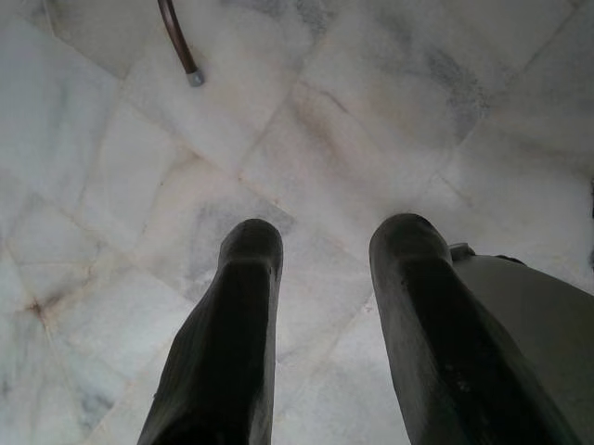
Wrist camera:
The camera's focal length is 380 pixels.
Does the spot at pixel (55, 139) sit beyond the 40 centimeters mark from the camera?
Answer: Yep.
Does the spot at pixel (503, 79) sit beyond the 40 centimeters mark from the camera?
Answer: Yep.
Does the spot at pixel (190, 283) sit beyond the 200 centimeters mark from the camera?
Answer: Nope.
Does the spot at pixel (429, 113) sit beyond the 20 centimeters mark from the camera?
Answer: Yep.
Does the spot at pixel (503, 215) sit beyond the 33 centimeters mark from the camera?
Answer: Yep.
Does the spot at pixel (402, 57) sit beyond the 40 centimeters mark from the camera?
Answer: Yep.
